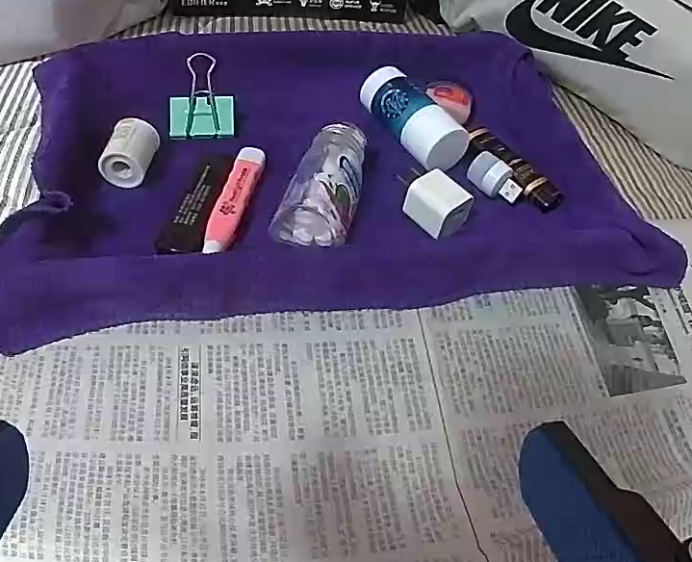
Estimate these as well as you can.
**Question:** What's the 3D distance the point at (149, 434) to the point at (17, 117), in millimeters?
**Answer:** around 264 mm

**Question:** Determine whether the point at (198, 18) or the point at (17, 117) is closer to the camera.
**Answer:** the point at (17, 117)

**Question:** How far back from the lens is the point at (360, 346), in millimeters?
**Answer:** around 292 mm

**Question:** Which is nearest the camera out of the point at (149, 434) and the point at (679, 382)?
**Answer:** the point at (149, 434)

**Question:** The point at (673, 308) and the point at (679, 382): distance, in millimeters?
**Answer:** around 54 mm

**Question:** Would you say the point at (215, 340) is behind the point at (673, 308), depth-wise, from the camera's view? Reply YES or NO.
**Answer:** NO

